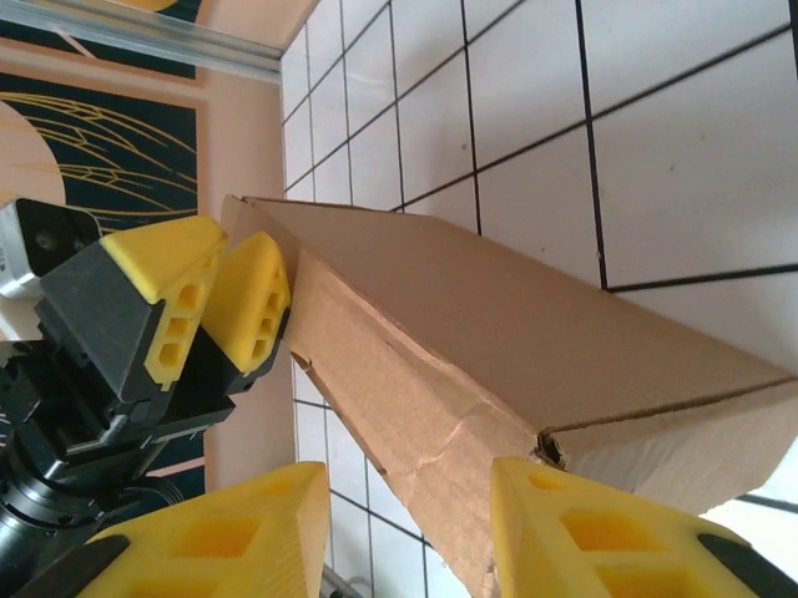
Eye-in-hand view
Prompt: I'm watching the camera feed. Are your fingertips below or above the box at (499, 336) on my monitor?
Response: below

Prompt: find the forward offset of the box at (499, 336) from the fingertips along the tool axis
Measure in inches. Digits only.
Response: 3.2

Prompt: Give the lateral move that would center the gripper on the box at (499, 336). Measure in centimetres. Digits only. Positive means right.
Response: 3.3

